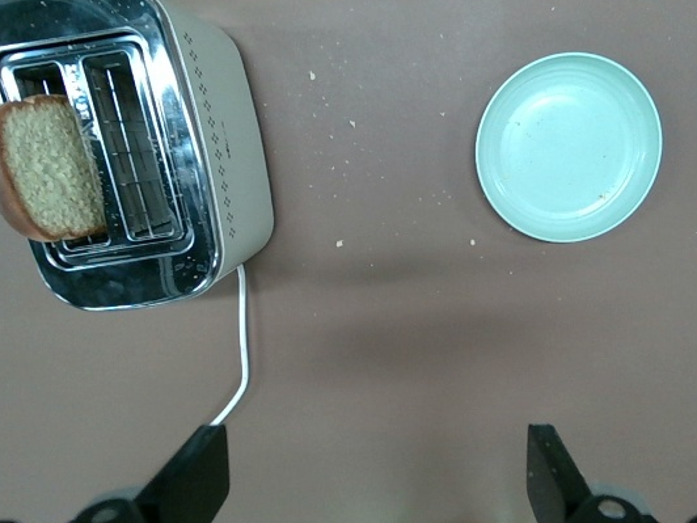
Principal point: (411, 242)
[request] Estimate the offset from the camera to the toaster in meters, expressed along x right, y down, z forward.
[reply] -0.190, -0.120, 0.369
